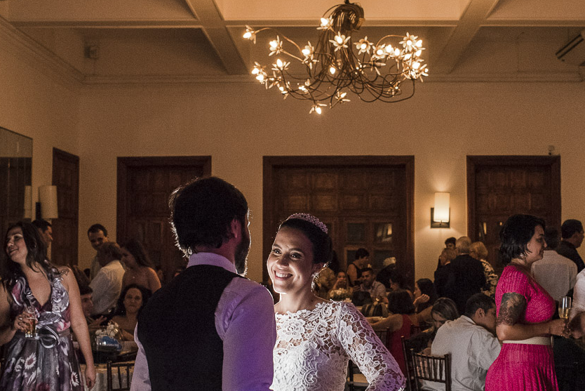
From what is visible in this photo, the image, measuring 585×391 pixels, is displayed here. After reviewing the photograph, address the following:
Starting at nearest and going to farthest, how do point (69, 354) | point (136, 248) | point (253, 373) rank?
point (253, 373) < point (69, 354) < point (136, 248)

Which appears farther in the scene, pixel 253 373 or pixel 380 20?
pixel 380 20

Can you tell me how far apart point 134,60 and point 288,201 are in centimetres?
309

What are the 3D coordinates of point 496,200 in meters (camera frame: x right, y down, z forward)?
(3.09, 0.07, 10.76)

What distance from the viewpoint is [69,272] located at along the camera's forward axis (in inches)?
171

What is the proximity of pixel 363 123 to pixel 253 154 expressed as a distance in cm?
171

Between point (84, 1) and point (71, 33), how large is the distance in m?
2.55

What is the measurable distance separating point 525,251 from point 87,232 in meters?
8.51

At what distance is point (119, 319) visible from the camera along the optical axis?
6.18 meters

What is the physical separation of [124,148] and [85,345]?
7028mm

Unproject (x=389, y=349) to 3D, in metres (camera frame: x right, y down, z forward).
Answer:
(0.86, 1.36, 6.33)

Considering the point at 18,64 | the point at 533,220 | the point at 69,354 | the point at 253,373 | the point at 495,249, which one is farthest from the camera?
the point at 495,249

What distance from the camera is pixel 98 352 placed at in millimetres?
5186

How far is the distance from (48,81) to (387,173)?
496 cm

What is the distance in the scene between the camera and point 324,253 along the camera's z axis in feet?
7.57

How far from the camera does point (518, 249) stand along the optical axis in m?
3.50

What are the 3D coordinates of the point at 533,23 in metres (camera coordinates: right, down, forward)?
(2.65, -1.89, 7.82)

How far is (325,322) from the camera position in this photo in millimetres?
2200

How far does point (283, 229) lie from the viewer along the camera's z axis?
2.26m

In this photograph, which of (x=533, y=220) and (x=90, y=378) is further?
(x=90, y=378)

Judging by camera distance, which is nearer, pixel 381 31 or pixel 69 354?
pixel 69 354

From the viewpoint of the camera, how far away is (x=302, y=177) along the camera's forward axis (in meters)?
11.0

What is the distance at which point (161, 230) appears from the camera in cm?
1103
